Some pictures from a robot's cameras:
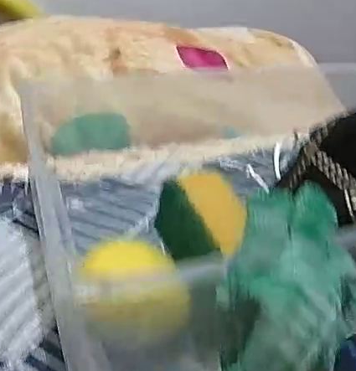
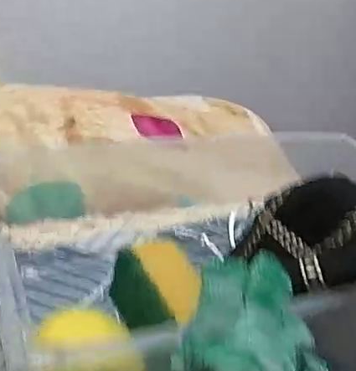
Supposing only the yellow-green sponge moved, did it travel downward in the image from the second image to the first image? no
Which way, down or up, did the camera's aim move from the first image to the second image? up
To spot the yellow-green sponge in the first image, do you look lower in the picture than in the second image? no
